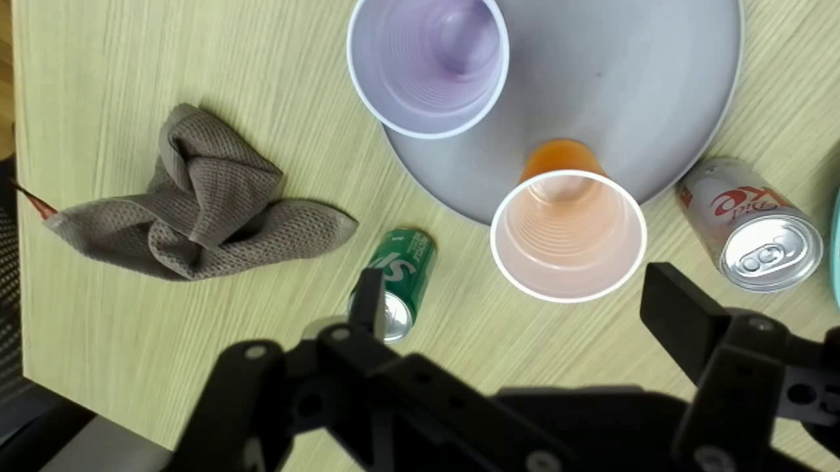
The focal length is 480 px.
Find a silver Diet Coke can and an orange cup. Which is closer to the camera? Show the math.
Silver Diet Coke can: pixel (755, 225), depth ~ 28.5 cm
Orange cup: pixel (570, 240), depth ~ 36.2 cm
Compare the depths: 28.5 < 36.2
Closer: silver Diet Coke can
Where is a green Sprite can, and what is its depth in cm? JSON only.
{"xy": [407, 269], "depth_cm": 39.4}
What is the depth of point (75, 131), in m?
0.49
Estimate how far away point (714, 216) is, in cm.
31.2
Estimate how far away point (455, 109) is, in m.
0.31
